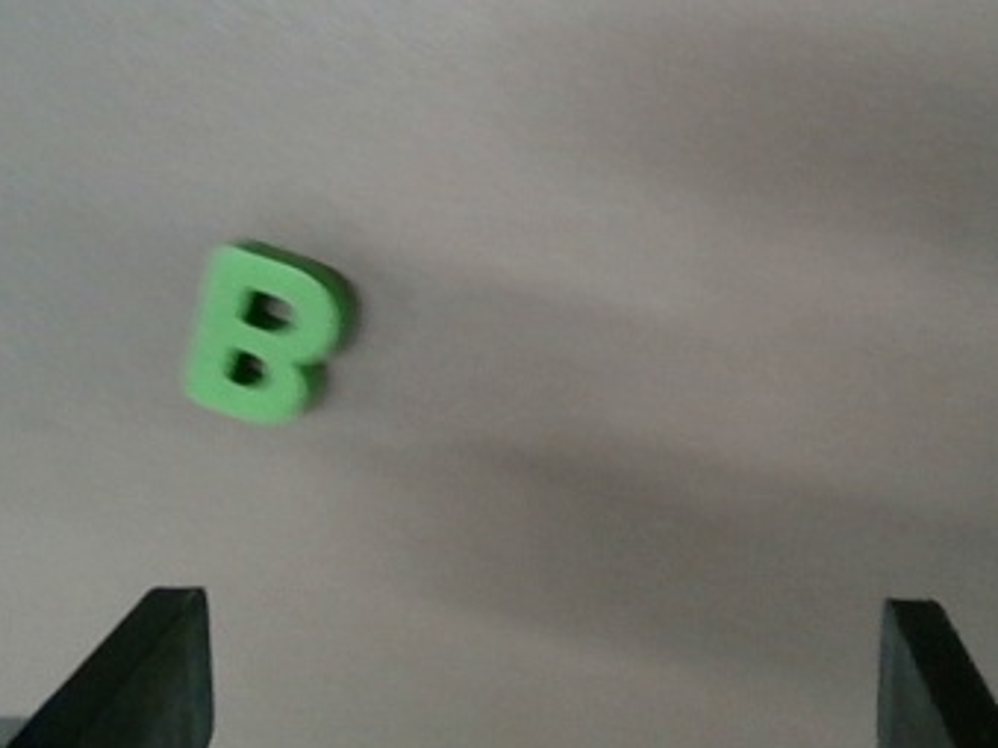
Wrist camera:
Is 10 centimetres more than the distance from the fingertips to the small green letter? yep
